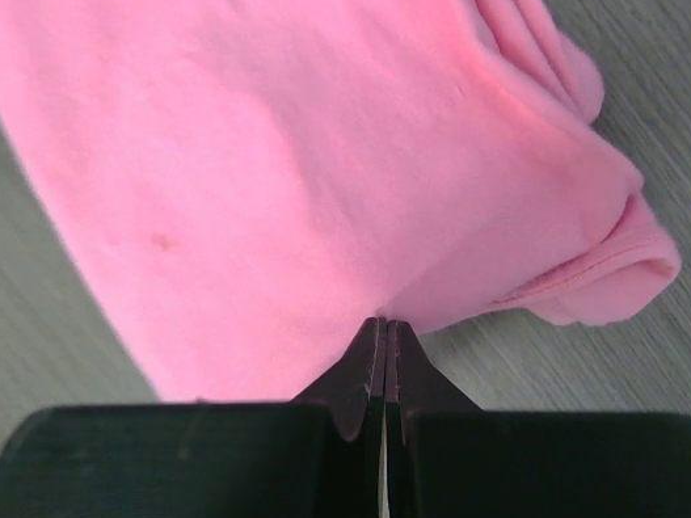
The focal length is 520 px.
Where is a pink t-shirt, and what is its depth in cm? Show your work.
Position in the image: (303, 155)
Edges: (26, 179), (641, 179)
Apparent size = 641 - 26 = 615 px
Actual size: about 21.5 cm
Distance = focal length * actual size / apparent size = 520 * 21.5 / 615 = 18.2 cm
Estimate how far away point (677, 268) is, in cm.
16.8
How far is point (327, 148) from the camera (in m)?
0.173
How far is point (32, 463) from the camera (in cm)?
3.3
